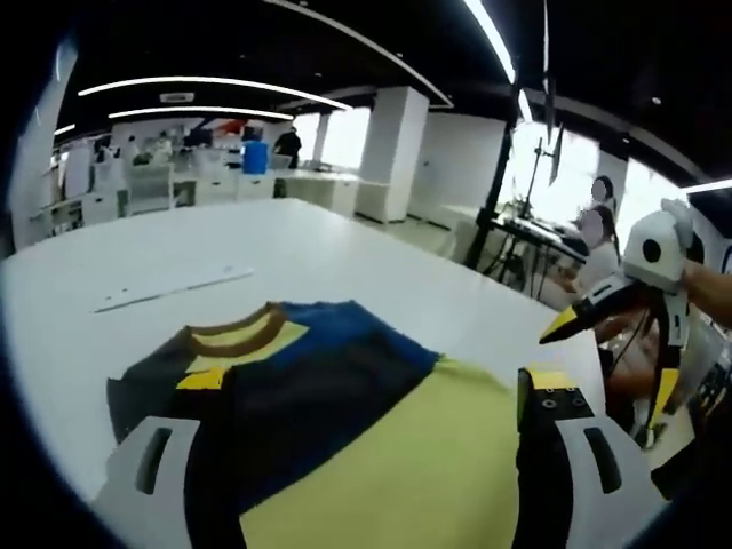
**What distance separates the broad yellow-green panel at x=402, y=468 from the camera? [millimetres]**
about 141 mm

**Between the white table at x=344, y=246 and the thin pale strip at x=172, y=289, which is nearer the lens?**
the thin pale strip

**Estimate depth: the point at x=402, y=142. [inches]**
about 156.0 in

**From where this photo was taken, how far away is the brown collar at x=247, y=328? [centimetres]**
about 24.7 cm

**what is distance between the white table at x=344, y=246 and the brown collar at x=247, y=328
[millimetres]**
about 350 mm

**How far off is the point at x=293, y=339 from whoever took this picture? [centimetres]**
about 25.2 cm

